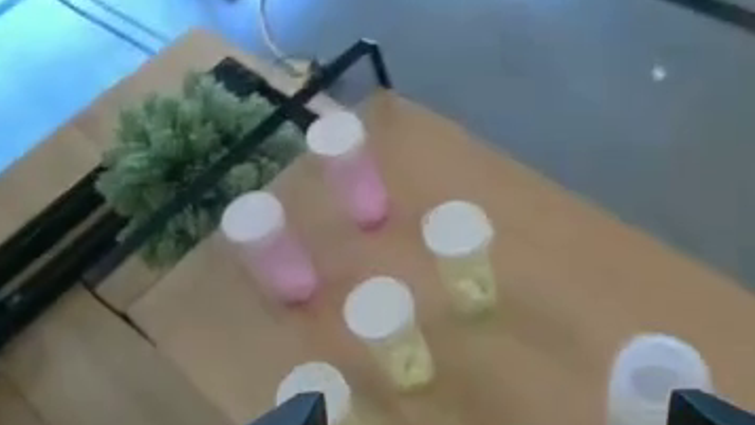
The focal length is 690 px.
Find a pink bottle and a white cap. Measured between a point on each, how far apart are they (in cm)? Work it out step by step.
Pink bottle: at (337, 144), depth ≈ 31.0 cm
White cap: at (455, 227), depth ≈ 27.5 cm
Offset in the image plane ≈ 6.7 cm
Depth offset = 31.0 − 27.5 = 3.5 cm
Straight-line distance = √(offset in the image plane² + depth offset²) = √(6.7² + 3.5²) = 7.6 cm
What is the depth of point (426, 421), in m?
0.300
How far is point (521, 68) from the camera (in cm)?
177.9
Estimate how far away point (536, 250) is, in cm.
33.5
